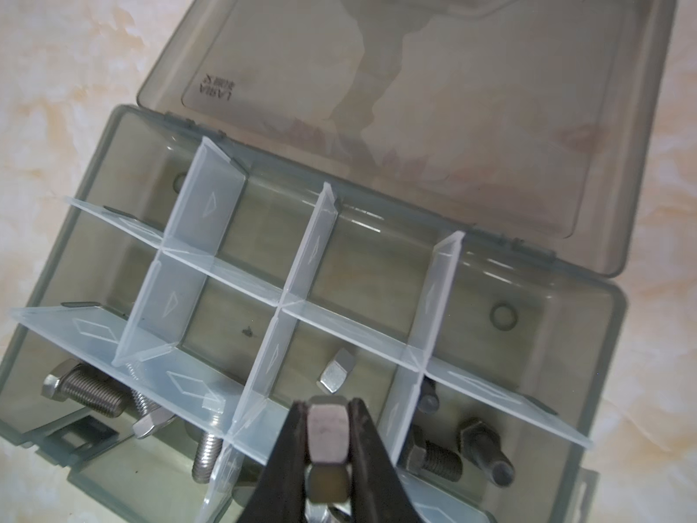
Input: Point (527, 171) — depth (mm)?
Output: 196 millimeters.
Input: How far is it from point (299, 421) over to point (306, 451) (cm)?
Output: 0.8 centimeters.
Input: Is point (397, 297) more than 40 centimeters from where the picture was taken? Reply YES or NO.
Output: NO.
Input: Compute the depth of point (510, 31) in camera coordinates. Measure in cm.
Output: 20.6 centimeters.
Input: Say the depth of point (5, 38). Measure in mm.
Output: 241 millimeters.
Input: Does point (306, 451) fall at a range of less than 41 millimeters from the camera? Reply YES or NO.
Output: NO.
